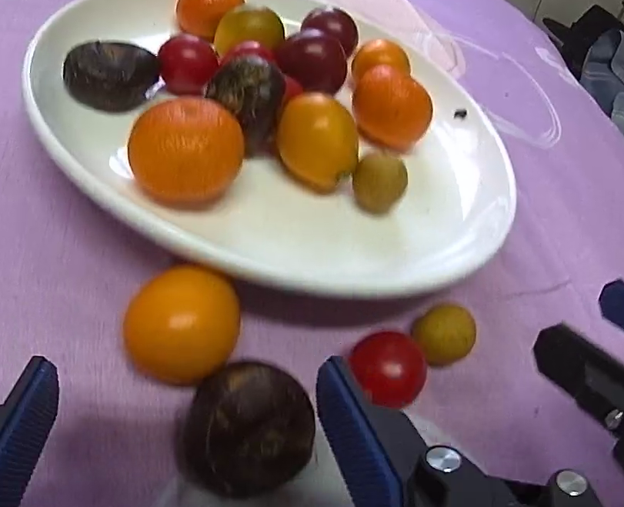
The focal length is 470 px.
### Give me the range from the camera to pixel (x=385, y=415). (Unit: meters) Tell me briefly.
Looking through the camera, pixel (x=385, y=415) is about 0.097 m away.

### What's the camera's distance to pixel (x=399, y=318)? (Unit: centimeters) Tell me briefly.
The distance from the camera to pixel (x=399, y=318) is 19.9 cm.

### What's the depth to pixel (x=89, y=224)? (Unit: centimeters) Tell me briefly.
The camera sees pixel (x=89, y=224) at a depth of 17.0 cm.

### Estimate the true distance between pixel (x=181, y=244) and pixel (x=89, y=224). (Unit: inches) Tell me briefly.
A string stretched from pixel (x=181, y=244) to pixel (x=89, y=224) would measure 2.3 in.

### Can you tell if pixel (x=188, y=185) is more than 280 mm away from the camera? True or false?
False.

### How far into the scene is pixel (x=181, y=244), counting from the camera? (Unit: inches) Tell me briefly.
Relative to the camera, pixel (x=181, y=244) sits at a depth of 5.4 in.

